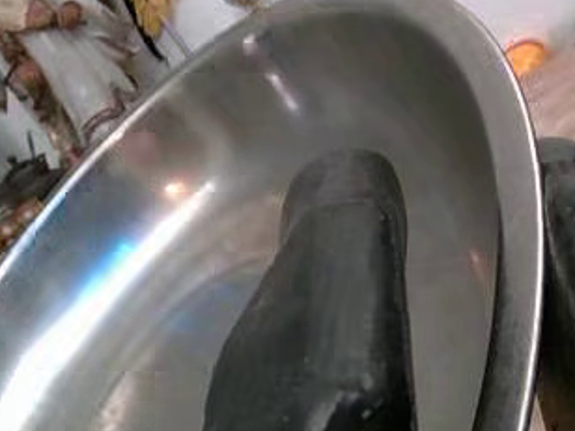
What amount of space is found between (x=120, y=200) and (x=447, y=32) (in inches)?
5.00

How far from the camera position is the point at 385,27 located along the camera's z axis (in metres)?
0.137

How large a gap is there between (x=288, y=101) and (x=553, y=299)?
119mm

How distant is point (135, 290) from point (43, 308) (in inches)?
1.13

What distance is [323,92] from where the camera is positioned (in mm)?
168

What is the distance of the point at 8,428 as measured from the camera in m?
0.217

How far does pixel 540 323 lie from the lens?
68mm

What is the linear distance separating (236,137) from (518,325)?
138mm

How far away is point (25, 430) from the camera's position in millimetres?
215

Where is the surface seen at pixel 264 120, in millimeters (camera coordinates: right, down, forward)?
(-5, -24, 190)

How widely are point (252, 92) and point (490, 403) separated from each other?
0.432ft

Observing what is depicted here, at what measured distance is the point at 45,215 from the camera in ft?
0.735

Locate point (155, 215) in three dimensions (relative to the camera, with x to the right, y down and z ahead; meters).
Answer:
(-0.036, 0.000, 0.217)

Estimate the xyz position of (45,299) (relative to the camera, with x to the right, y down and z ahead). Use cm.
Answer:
(-6.7, 2.4, 22.6)

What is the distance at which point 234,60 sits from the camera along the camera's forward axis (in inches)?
7.22

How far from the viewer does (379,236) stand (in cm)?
7.6

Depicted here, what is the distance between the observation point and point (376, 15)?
0.139 metres
